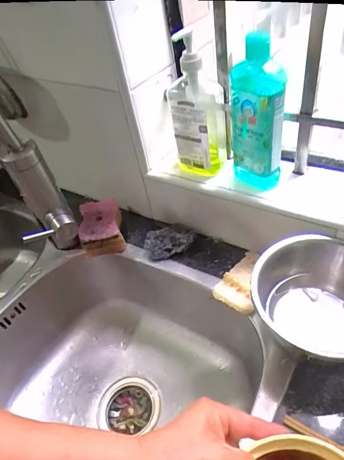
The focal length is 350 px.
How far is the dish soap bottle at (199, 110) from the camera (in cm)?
54.3
